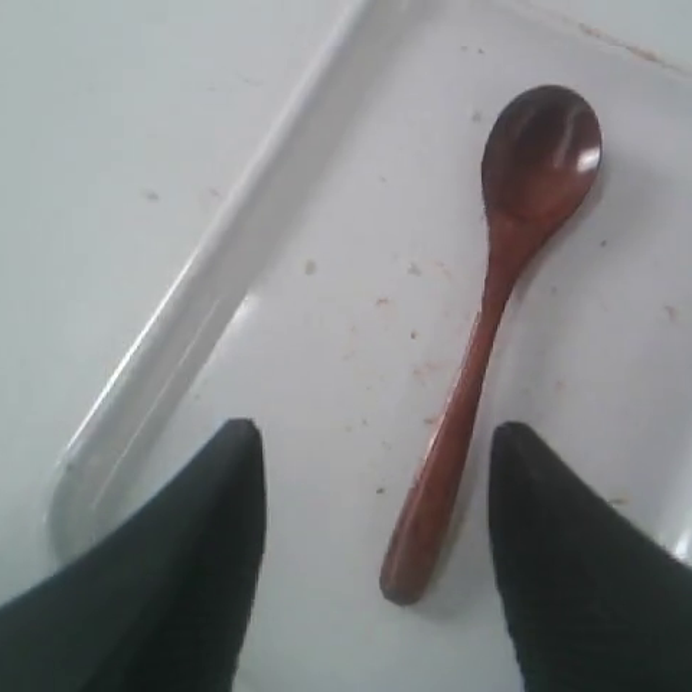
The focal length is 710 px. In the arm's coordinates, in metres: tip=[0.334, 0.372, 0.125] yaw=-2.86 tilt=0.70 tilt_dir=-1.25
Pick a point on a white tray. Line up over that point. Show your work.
White tray: at (653, 332)
Spot straight below the gripper: (375, 534)
Error right in the picture ≈ 0.096 m
Error up in the picture ≈ 0.069 m
Picture right, in the arm's axes = (cos(yaw), sin(yaw)) = (cos(-2.86), sin(-2.86)) = (-0.961, -0.278)
Picture up, in the arm's axes = (-sin(yaw), cos(yaw)) = (0.278, -0.961)
Move = error right * picture right + error up * picture up = 0.096 * (-0.961, -0.278) + 0.069 * (0.278, -0.961) = (-0.073, -0.093) m
Target = tip + move = (0.334, 0.372) + (-0.073, -0.093) = (0.261, 0.279) m
Distance to move = sqrt((-0.073)^2 + (-0.093)^2) = 0.118 m
Already lined up (within 0.02 m)? 0.118 >= 0.02, so no
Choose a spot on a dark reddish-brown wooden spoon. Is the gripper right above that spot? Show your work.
Dark reddish-brown wooden spoon: at (541, 162)
Spot straight below the gripper: (375, 534)
Error right in the picture ≈ 0.056 m
Error up in the picture ≈ 0.124 m
Picture right, in the arm's axes = (cos(yaw), sin(yaw)) = (cos(-2.86), sin(-2.86)) = (-0.961, -0.278)
Picture up, in the arm's axes = (-sin(yaw), cos(yaw)) = (0.278, -0.961)
Move = error right * picture right + error up * picture up = 0.056 * (-0.961, -0.278) + 0.124 * (0.278, -0.961) = (-0.019, -0.135) m
Target = tip + move = (0.334, 0.372) + (-0.019, -0.135) = (0.315, 0.237) m
Distance to move = sqrt((-0.019)^2 + (-0.135)^2) = 0.136 m
Lined up (within 0.02 m)? 0.136 >= 0.02, so no
